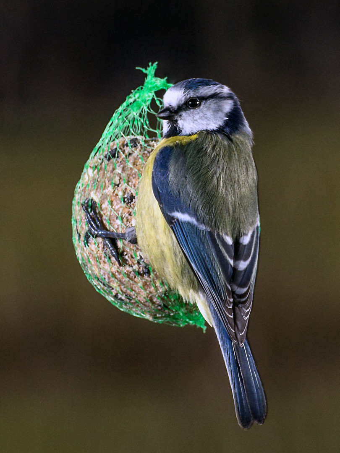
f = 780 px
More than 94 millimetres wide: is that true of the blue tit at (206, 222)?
No.
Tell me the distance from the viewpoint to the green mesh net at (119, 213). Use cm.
26.5 centimetres.
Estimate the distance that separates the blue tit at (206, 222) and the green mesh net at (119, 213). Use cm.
3.6 centimetres.
